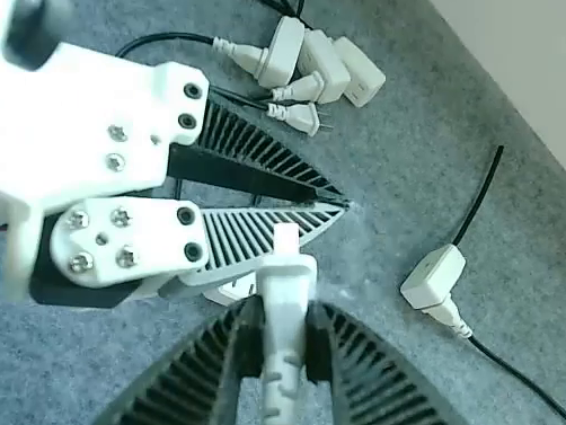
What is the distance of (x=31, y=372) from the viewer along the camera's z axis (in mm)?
262

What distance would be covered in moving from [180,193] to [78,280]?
19.3cm

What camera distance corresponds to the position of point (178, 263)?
14.2 cm

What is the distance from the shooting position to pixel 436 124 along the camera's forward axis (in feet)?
1.385

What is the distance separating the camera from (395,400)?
8.8 centimetres

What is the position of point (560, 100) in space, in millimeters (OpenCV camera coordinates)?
(256, -103, 453)

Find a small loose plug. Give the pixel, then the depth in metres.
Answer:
(295, 117), 0.354 metres

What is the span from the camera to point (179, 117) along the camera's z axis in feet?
0.514

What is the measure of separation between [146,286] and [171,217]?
0.021m

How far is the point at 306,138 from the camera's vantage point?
1.207ft

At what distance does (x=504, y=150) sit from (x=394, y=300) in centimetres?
19.3

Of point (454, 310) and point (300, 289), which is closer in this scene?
point (300, 289)

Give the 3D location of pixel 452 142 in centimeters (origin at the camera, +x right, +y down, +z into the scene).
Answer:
(14.4, -6.0, 42.3)

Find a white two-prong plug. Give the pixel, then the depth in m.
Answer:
(286, 283), 0.122 m

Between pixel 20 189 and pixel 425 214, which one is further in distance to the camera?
pixel 425 214

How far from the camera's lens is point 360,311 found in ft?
1.107

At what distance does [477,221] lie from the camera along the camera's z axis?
0.404 m

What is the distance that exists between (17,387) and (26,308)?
38 millimetres

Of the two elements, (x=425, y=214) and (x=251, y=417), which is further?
(x=425, y=214)
